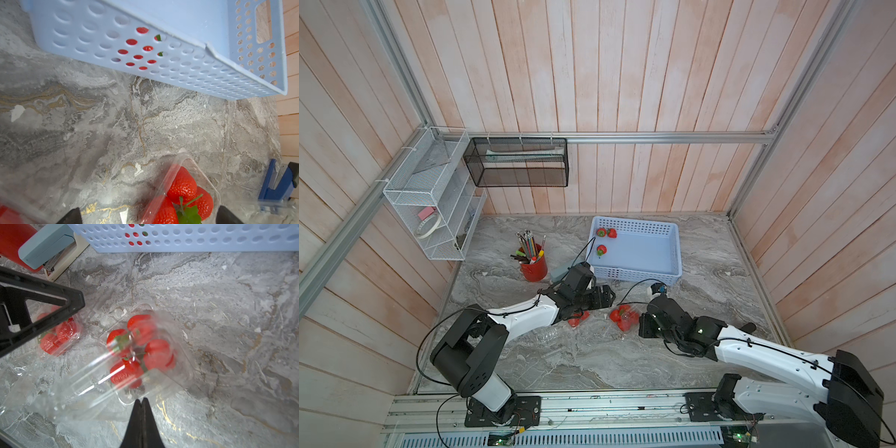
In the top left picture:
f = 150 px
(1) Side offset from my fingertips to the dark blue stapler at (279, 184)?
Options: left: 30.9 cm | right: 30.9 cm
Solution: right: 30.9 cm
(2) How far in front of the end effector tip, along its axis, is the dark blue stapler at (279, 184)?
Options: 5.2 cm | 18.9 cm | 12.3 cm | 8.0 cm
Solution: 18.9 cm
